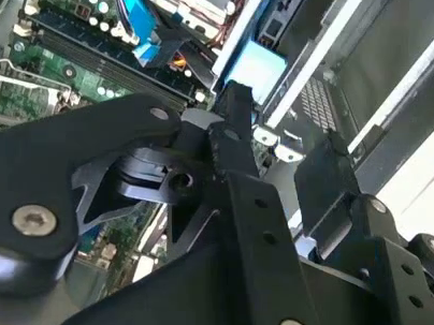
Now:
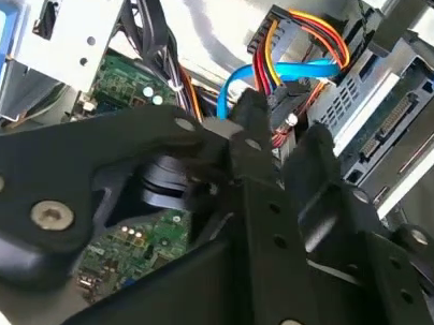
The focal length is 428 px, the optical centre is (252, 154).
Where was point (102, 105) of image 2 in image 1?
[46, 12]
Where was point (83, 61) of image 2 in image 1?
out of view
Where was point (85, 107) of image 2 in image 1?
[27, 11]
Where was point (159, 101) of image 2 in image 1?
[105, 8]
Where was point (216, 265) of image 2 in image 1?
on the gripper
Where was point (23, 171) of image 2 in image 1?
on the gripper
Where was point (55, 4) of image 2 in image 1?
out of view
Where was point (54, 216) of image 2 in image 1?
on the gripper
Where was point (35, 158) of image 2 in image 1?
on the gripper
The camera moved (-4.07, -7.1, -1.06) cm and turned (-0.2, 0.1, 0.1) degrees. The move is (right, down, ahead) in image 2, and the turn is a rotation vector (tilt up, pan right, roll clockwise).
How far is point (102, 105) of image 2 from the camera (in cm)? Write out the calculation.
Match in image 1: (46, 12)
Lens distortion: small
With the camera's turn undone = (46, 12) rotated by (0.2, -0.1, -0.1) degrees = (45, 11)
Disparity in y = 11 − 105 = -94 px
Pixels from centre = 11 − 154 = -143 px
Depth = (focal length × move down − pixels from centre × move ahead) / disparity = (428 × (-7.1) − (-143) × (-1.06)) / (-94) = (-3038.8 − 151.58) / (-94) = -3190.38 / (-94) = 33.9 cm
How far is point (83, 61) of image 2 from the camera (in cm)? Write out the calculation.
Match in image 1: out of view, so can't triangulate
Depth ≈ 17.5 cm
